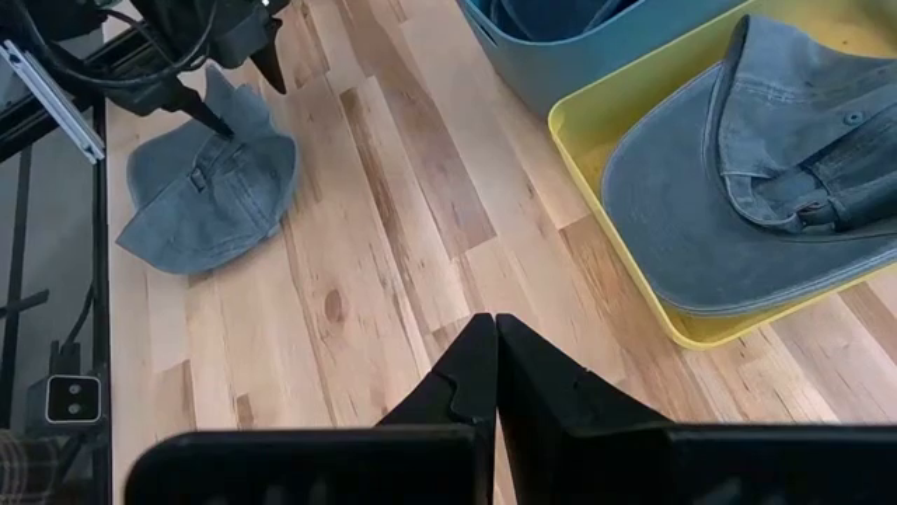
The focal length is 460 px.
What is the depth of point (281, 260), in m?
0.435
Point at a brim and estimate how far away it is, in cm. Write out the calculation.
Position in the image: (723, 268)
Edges: (633, 128), (807, 295)
Size in pixels = √((807 - 633)² + (295 - 128)²) = 241 px
Physical size ≈ 15.4 cm
Distance from the camera = focal length × physical size / size in pixels = 460 × 15.4 / 241 = 29.4 cm
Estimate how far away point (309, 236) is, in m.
0.434
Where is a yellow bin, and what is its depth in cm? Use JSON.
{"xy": [851, 25], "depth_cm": 33.2}
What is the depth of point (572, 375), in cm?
7.2
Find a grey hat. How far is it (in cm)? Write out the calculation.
Position in the image: (210, 183)
Edges: (145, 259), (270, 117)
Size in pixels = √((270 - 145)² + (259 - 117)²) = 189 px
Physical size ≈ 18.5 cm
Distance from the camera = focal length × physical size / size in pixels = 460 × 18.5 / 189 = 45.0 cm
